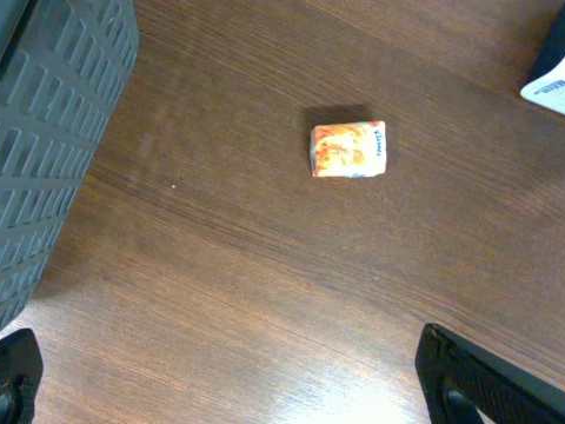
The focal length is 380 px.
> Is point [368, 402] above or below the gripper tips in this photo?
below
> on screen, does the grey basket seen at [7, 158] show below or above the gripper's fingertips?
above
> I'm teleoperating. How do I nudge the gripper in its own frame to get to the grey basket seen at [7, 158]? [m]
left by 0.127 m / up by 0.005 m / forward by 0.136 m
